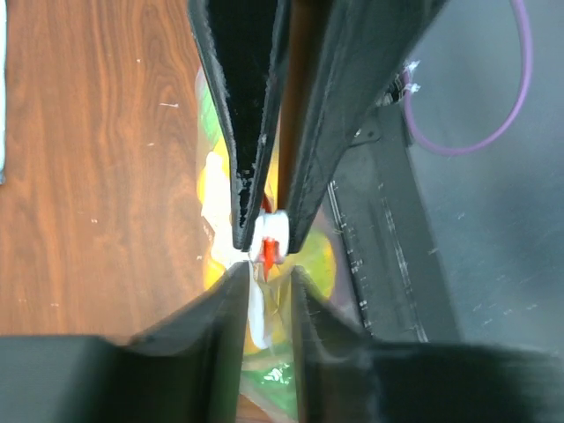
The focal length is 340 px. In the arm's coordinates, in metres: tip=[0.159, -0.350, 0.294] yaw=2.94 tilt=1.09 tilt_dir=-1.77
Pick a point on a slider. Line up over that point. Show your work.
Slider: pixel (271, 236)
Going straight down, the gripper lands at: (268, 271)
Offset right in the picture ≈ 0.002 m
Offset up in the picture ≈ 0.005 m
Picture right, in the arm's axes = (cos(yaw), sin(yaw)) = (cos(2.94), sin(2.94)) = (-0.980, 0.200)
Picture up, in the arm's axes = (-sin(yaw), cos(yaw)) = (-0.200, -0.980)
Move = offset right · picture right + offset up · picture up = 0.002 · (-0.980, 0.200) + 0.005 · (-0.200, -0.980) = (-0.003, -0.004) m
New position = tip + move = (0.159, -0.350) + (-0.003, -0.004) = (0.156, -0.354) m
Distance to move = √((-0.003)² + (-0.004)²) = 0.005 m
Lined up already (within 0.02 m)? 0.005 < 0.02, so yes
